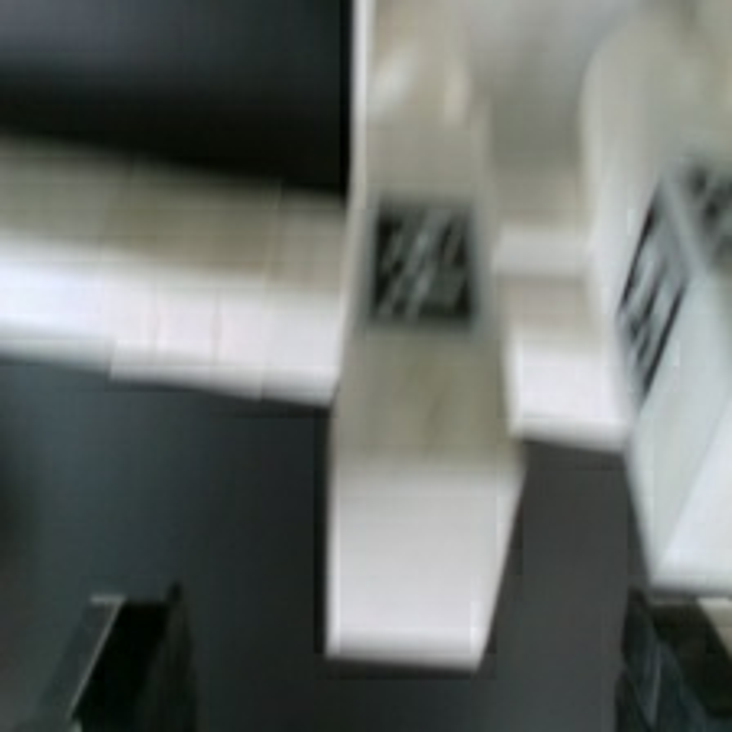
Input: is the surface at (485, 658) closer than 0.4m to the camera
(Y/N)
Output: Y
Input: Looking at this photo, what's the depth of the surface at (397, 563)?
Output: about 0.086m
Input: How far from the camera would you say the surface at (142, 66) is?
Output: about 0.168m
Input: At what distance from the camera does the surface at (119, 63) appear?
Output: about 0.168m
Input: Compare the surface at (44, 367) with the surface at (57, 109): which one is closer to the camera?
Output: the surface at (57, 109)
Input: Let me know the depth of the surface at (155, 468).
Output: about 0.243m
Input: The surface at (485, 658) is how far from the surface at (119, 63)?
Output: about 0.244m
